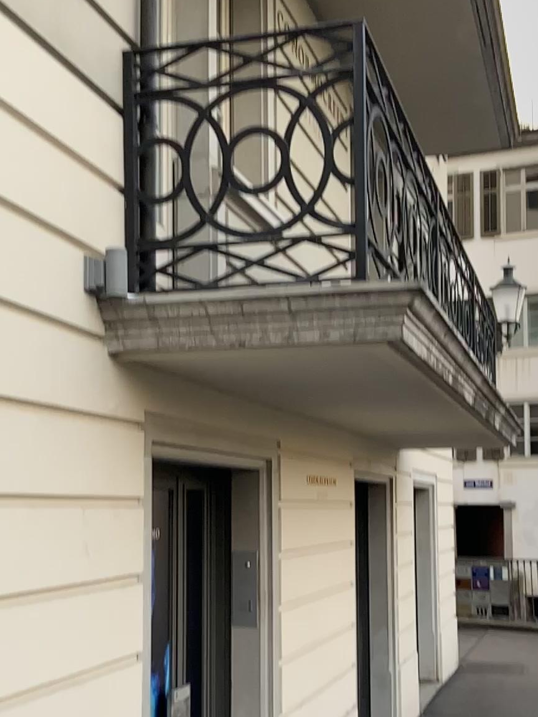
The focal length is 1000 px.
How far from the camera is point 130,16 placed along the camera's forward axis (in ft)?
12.0

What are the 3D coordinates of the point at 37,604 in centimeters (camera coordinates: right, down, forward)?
(-67, 71, 286)

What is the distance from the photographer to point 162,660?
466 centimetres

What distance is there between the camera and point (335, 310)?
3.14 metres

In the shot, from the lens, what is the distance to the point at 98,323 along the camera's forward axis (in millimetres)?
3309

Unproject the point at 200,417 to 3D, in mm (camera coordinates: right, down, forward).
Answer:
(-291, 253, 4243)

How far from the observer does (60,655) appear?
2960 millimetres

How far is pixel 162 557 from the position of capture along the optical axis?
4.74 metres

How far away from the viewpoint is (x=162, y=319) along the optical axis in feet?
10.6

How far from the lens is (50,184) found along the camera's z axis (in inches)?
122

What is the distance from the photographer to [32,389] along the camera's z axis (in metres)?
2.90
